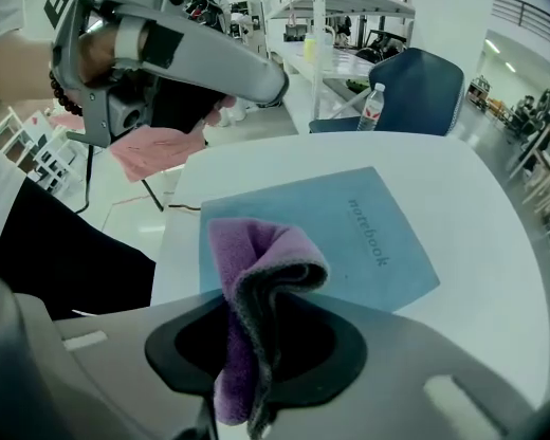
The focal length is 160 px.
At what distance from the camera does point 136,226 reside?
37.17 inches

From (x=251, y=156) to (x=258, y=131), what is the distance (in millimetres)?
1434

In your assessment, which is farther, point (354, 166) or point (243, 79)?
point (354, 166)

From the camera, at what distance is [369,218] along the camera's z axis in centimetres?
15.4

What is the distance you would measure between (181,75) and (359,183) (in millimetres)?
194

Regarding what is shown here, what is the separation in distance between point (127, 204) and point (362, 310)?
5.395 feet

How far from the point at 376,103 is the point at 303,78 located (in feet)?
6.12

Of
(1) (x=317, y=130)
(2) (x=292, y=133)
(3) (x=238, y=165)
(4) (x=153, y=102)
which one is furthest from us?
(2) (x=292, y=133)

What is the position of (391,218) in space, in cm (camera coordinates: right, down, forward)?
(12.5, 0.0, 15.3)

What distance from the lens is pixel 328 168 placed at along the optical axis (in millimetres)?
193

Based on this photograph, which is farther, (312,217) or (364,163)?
(364,163)

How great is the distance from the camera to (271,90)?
77 millimetres

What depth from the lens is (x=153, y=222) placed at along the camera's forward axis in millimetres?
957

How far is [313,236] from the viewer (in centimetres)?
14.8

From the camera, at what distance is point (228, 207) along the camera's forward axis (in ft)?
0.55

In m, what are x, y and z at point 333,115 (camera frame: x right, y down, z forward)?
(0.327, -0.550, 0.743)

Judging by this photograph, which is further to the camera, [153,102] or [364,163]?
[364,163]

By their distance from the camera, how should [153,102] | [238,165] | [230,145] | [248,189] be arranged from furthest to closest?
[230,145]
[238,165]
[248,189]
[153,102]

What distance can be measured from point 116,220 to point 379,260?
1.64 metres

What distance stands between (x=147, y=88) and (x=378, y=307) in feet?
0.91

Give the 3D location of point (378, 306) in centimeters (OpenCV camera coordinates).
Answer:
(8.7, 7.2, 11.6)

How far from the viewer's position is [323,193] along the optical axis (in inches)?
6.78

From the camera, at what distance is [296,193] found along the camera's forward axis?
0.17 metres
